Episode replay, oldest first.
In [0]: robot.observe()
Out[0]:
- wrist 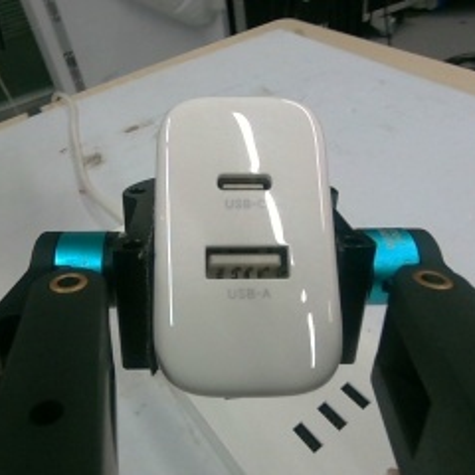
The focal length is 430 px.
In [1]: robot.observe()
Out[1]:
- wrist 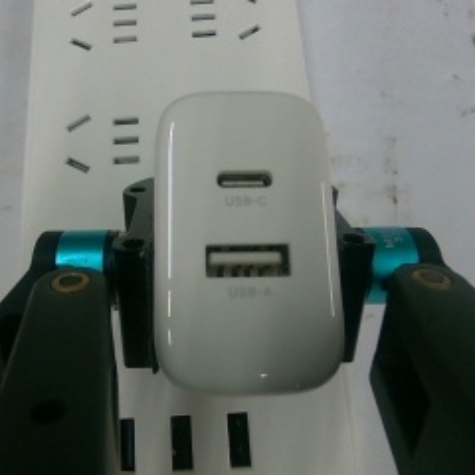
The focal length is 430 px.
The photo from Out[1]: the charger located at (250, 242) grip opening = 32 millimeters.
